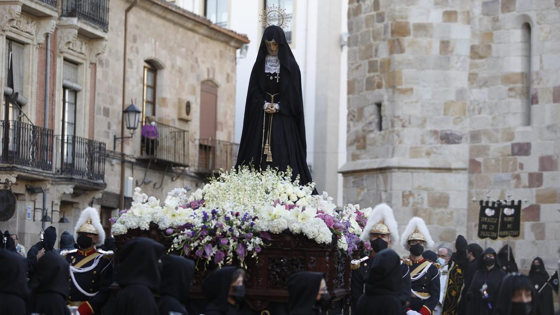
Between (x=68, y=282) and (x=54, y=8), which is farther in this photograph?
(x=54, y=8)

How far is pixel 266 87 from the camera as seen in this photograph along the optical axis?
11320mm

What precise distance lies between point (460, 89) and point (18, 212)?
9.55 meters

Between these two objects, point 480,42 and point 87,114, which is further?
point 87,114

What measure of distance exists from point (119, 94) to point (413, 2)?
9.76 metres

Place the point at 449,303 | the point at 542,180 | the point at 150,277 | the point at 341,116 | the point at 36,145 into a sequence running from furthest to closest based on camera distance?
the point at 341,116 → the point at 36,145 → the point at 542,180 → the point at 449,303 → the point at 150,277

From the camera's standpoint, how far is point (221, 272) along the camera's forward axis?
8102 millimetres

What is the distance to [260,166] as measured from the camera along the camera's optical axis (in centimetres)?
1118

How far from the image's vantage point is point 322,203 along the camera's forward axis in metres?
10.4

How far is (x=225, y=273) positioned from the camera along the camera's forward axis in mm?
8078

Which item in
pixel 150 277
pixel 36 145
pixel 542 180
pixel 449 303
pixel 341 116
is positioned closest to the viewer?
pixel 150 277

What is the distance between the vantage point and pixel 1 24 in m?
23.5

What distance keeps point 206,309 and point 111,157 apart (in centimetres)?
2001

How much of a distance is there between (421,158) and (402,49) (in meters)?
2.02

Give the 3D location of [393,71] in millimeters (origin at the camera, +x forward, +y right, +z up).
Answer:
(21000, 2065, 1567)

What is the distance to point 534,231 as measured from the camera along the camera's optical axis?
20.0 meters

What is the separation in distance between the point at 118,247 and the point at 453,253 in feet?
25.8

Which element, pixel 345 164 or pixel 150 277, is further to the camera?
pixel 345 164

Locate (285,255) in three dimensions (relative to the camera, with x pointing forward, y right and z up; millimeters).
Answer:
(9844, 50, -838)

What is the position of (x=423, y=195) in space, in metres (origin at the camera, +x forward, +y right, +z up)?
(20.70, 2.57, -0.68)

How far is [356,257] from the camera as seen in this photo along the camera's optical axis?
11.5 metres

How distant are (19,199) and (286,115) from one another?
13.9 metres

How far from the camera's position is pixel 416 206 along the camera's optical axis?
2066cm
